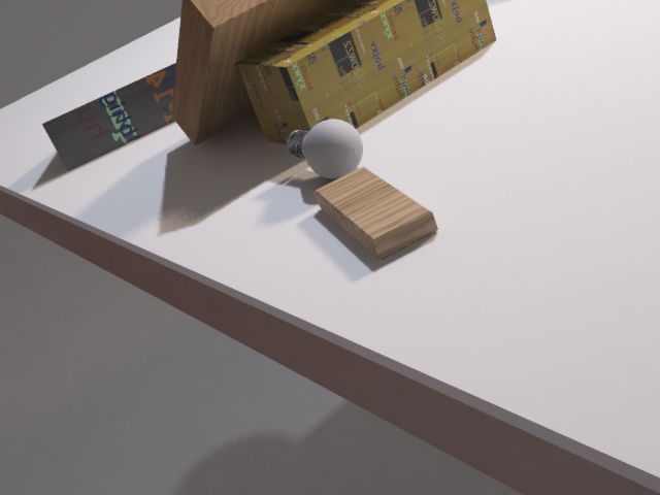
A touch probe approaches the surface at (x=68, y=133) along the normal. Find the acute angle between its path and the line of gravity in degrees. 90
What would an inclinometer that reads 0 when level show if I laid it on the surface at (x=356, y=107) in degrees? 90
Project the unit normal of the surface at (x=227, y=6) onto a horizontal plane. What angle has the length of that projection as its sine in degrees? 50
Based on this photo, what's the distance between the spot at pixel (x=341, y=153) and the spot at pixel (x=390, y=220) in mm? 61
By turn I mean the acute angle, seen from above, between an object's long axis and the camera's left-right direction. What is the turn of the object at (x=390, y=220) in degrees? 68
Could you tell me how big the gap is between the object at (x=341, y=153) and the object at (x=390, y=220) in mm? 9
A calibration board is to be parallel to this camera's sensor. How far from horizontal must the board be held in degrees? 63
